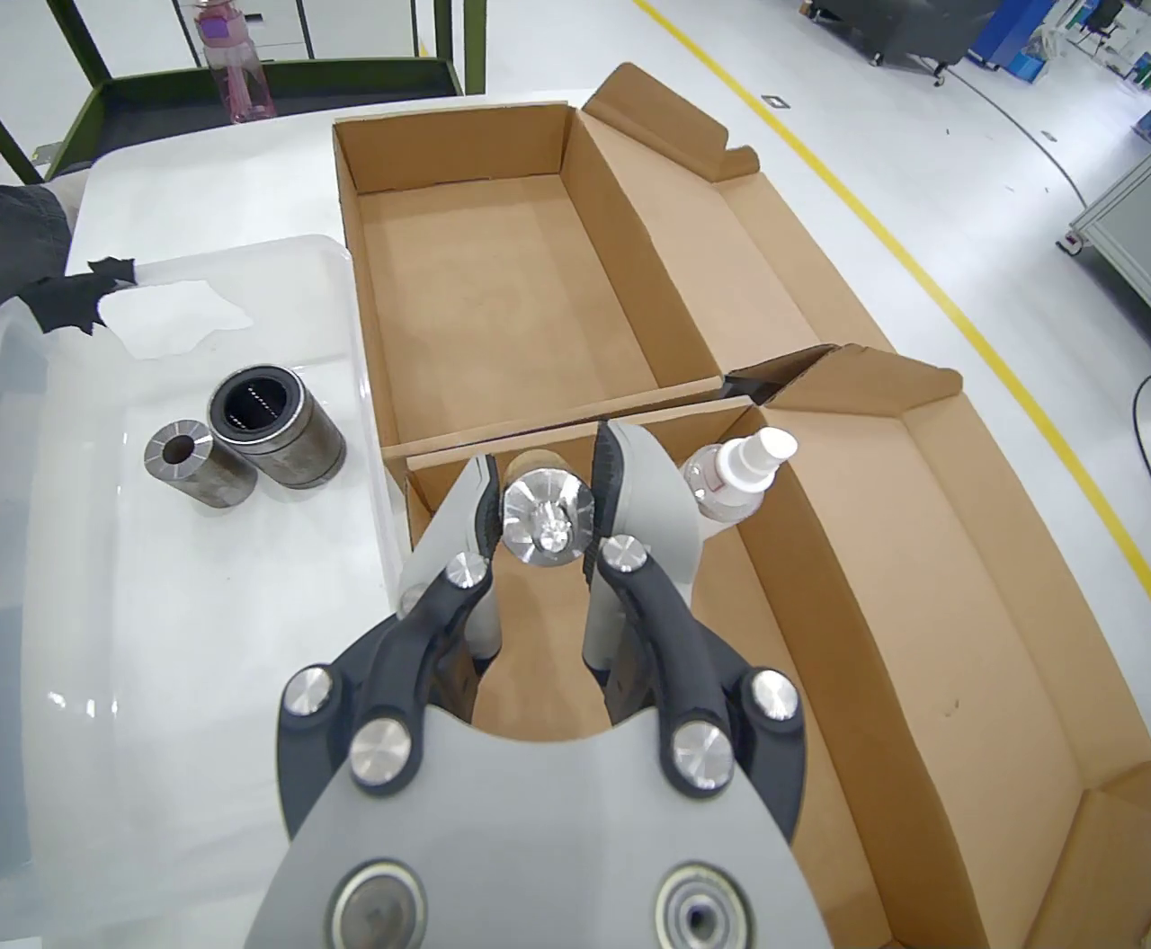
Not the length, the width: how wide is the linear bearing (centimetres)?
5.4
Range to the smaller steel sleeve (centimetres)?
23.1
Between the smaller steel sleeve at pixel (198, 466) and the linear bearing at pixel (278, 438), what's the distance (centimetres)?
5.4
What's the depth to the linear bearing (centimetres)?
22.5
